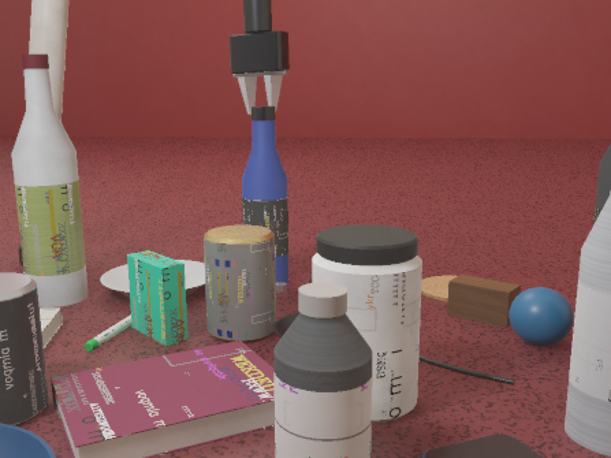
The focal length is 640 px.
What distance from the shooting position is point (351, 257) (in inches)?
18.69

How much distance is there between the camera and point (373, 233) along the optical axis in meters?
0.513

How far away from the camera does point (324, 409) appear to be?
0.384 metres

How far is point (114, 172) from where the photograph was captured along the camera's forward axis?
2.000 metres

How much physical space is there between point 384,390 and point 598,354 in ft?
0.479

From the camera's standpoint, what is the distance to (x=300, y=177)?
1.846 meters

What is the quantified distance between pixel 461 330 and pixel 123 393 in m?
0.368

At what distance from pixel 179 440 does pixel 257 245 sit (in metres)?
0.228

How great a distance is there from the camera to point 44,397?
504 millimetres

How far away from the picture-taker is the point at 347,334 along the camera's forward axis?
0.393 meters

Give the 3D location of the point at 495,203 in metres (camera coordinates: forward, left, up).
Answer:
(1.417, -0.398, 0.055)

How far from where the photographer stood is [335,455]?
1.286 feet

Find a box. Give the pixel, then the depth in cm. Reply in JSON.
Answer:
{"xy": [157, 297], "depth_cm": 63.8}

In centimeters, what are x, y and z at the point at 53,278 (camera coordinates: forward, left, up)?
(74.9, 30.5, -6.0)
